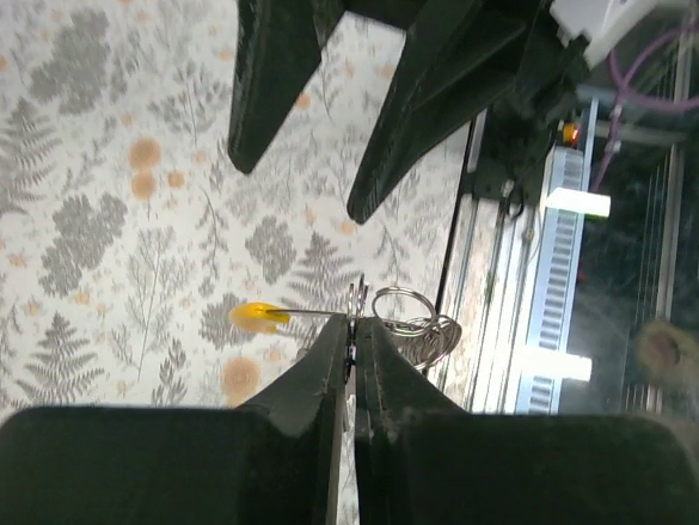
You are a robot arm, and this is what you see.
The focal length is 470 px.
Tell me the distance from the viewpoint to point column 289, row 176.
0.528 metres.
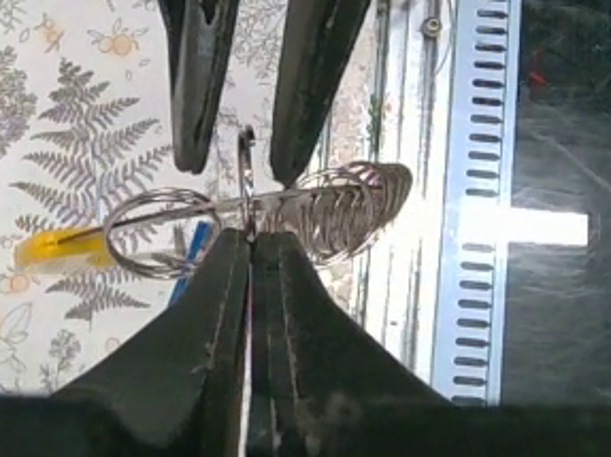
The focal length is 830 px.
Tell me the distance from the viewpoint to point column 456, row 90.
0.504 metres.
